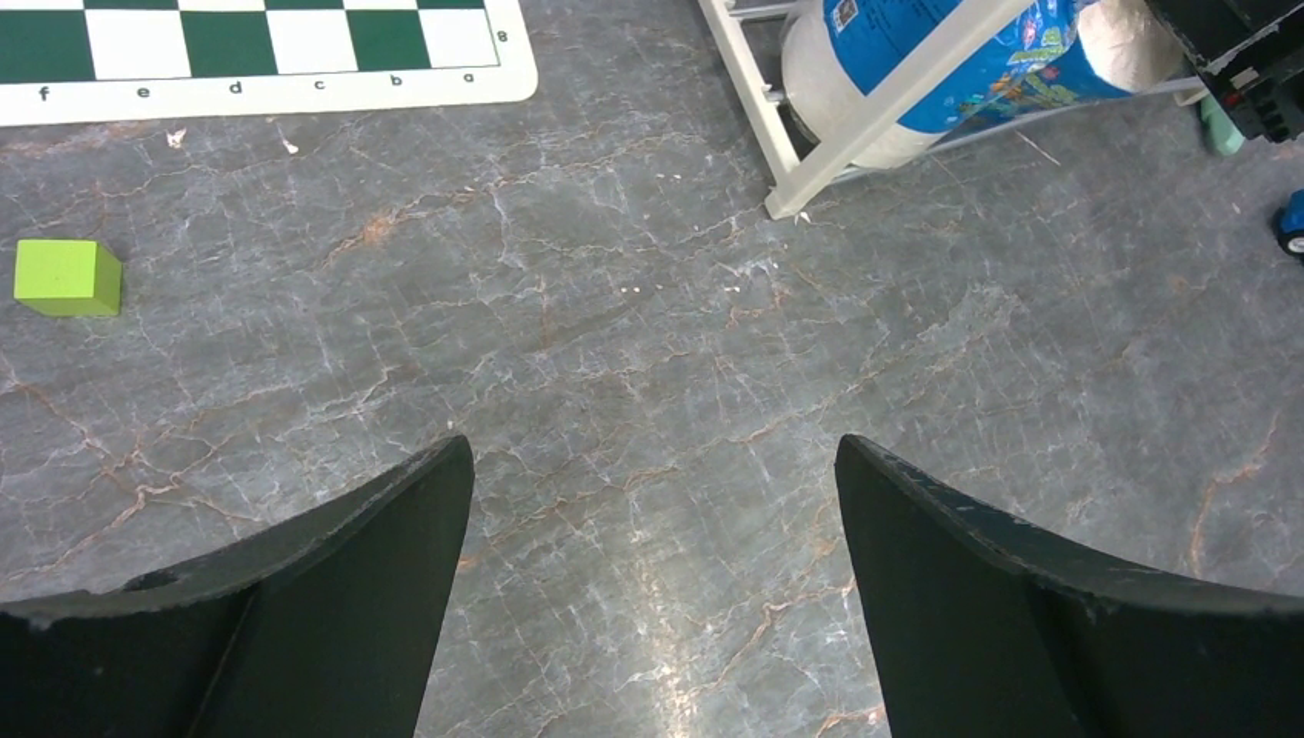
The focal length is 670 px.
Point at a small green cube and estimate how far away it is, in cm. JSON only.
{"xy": [65, 269], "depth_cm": 26.0}
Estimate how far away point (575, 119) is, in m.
0.378
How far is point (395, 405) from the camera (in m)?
0.312
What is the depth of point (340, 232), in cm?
32.2
